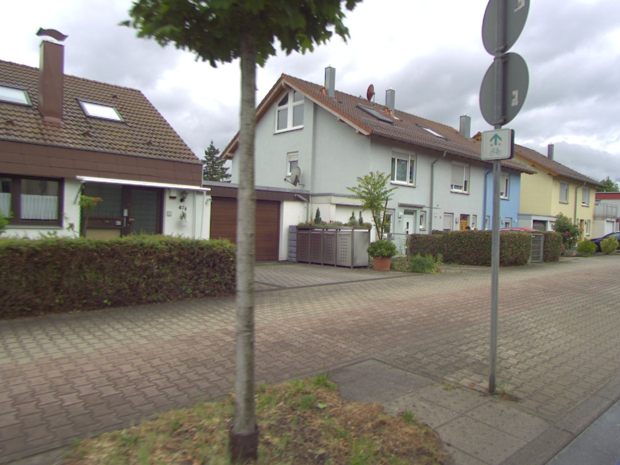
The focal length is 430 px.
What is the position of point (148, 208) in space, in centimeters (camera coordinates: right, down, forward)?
(-475, -68, 1271)

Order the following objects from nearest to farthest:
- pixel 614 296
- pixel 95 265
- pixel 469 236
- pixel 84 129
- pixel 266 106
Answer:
pixel 266 106
pixel 95 265
pixel 614 296
pixel 84 129
pixel 469 236

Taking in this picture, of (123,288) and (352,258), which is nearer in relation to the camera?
(123,288)

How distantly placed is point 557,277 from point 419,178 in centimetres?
1035

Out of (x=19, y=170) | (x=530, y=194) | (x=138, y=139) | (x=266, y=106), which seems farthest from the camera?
(x=530, y=194)

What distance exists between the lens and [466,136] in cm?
2968

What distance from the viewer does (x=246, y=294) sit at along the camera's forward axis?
7675mm

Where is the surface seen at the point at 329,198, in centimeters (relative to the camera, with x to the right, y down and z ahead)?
(73, -121, 1614)

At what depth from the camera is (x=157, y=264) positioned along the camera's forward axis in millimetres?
7138

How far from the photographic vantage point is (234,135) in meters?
25.7

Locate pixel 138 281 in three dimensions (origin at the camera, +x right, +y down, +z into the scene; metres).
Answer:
(-2.68, 0.74, 6.71)

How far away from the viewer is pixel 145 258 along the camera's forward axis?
683 centimetres

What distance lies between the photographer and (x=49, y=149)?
10548 mm

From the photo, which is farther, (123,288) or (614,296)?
(614,296)

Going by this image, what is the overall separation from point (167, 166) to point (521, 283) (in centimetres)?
990

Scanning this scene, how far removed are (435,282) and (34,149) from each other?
10038 mm

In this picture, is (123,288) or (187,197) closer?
(123,288)

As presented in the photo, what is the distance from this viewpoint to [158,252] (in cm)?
685

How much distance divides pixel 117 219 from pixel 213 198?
3.17 meters

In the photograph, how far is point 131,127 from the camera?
45.2ft

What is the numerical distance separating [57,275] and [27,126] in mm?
7000

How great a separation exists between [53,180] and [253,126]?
10.6 metres

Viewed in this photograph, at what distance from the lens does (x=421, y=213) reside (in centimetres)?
2141
